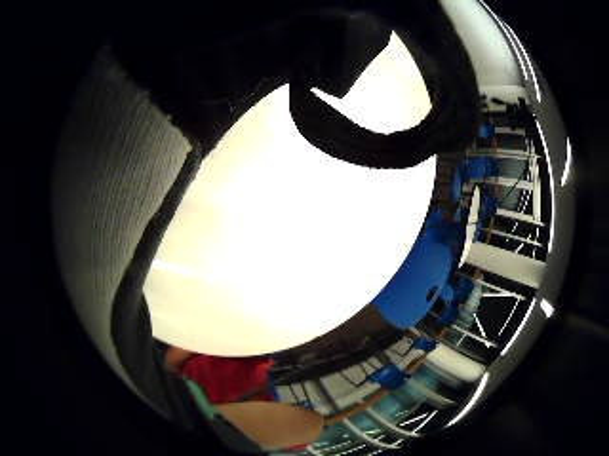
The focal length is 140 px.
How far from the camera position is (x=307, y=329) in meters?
0.27
